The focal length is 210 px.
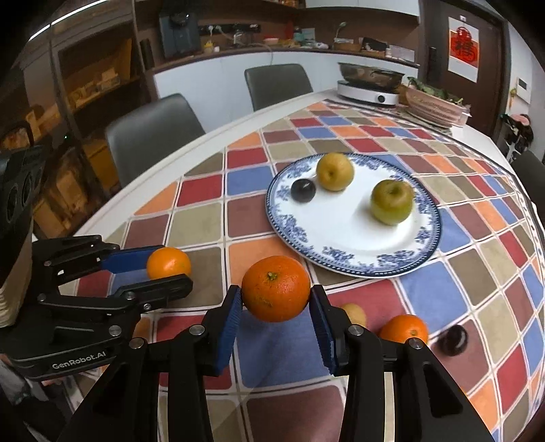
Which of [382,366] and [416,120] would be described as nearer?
[382,366]

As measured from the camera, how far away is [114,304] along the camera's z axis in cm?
8.1

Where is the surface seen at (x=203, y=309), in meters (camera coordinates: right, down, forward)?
(-0.064, 0.066, 0.170)

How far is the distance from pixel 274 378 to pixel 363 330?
0.303 feet

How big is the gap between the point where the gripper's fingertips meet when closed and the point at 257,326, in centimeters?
5.0

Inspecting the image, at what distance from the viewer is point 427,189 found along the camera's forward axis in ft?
0.839

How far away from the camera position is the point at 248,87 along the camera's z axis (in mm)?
684

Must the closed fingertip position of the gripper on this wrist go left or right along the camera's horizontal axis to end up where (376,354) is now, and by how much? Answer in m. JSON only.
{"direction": "right", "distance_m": 0.036}

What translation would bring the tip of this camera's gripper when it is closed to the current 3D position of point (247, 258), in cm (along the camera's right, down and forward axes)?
(-2.9, -1.3, 7.4)

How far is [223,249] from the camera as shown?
0.699 ft

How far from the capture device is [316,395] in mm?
116

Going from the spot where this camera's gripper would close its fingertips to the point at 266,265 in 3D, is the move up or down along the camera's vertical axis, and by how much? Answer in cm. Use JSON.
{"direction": "up", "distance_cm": 1.9}

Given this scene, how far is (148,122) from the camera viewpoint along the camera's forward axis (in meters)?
0.605

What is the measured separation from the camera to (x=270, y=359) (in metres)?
0.139

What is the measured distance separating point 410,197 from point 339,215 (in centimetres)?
8.4

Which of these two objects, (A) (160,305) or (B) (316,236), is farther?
(B) (316,236)

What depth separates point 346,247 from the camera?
0.197m

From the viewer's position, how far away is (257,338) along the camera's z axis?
5.92 inches

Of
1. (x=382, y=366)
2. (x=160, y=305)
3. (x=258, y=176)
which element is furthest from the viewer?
(x=258, y=176)

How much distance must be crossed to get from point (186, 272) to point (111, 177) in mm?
997

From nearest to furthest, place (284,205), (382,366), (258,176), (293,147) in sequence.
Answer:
(382,366)
(284,205)
(258,176)
(293,147)

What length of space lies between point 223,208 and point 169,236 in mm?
77

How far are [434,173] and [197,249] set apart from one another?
394mm

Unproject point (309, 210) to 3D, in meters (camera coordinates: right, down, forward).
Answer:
(0.038, -0.027, 0.235)

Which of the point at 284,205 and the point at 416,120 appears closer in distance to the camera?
the point at 284,205

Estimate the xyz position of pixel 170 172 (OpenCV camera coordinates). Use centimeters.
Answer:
(-19.4, -11.5, 34.3)

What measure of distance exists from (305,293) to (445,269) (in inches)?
6.81
